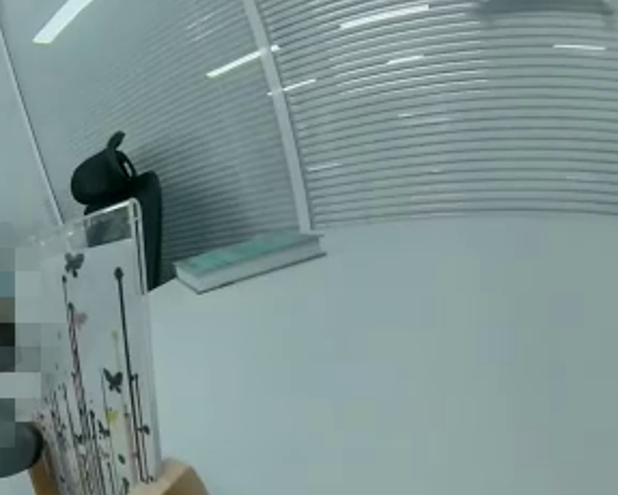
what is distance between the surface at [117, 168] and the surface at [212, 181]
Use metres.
0.299 metres
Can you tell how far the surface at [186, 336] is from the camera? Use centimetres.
35.1 centimetres
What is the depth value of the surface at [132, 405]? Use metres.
0.082 metres
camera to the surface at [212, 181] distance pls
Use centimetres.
105.5 centimetres
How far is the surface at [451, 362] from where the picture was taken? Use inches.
10.0 inches
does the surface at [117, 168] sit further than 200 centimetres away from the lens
No
